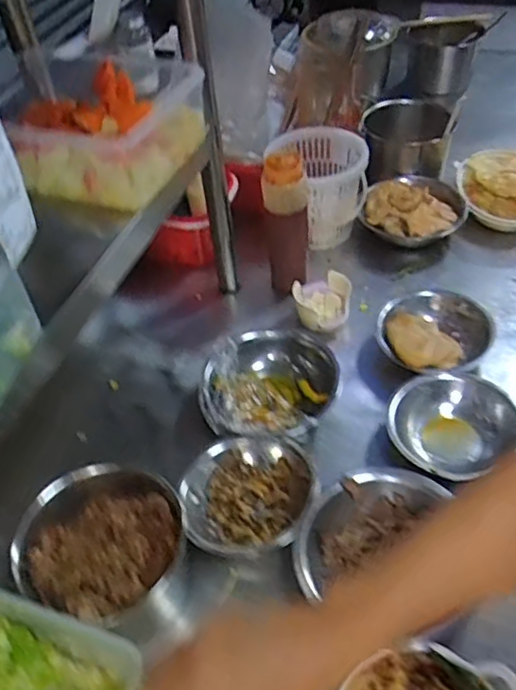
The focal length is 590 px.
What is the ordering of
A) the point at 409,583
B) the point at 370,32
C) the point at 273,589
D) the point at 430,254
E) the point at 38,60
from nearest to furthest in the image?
the point at 409,583 < the point at 273,589 < the point at 38,60 < the point at 430,254 < the point at 370,32

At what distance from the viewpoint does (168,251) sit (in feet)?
3.45

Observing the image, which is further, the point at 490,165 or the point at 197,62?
the point at 490,165

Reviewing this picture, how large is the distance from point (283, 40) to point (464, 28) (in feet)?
1.43

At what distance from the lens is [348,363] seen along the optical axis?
885 mm

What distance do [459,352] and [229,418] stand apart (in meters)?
0.35

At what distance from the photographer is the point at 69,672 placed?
1.956 feet

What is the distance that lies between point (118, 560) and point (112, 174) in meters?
0.42

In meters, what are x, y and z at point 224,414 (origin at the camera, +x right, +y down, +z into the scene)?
(-0.043, 0.093, 0.778)

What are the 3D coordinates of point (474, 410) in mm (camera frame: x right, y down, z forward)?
(285, 87, 765)

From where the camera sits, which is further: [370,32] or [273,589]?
[370,32]

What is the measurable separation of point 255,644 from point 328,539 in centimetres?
34.8

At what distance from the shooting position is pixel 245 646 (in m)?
0.34

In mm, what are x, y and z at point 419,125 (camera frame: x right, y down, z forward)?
(316, -422, 1174)

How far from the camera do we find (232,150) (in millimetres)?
1053

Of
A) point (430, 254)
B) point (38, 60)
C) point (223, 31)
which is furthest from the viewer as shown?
point (430, 254)

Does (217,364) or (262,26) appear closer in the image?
(217,364)

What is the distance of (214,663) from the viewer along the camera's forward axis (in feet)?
1.08

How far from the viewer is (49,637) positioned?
599 millimetres

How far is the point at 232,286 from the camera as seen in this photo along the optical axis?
102.9 cm

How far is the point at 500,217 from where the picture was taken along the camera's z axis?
1.05 m

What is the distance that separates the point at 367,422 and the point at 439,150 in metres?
0.63

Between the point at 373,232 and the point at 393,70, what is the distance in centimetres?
63.7
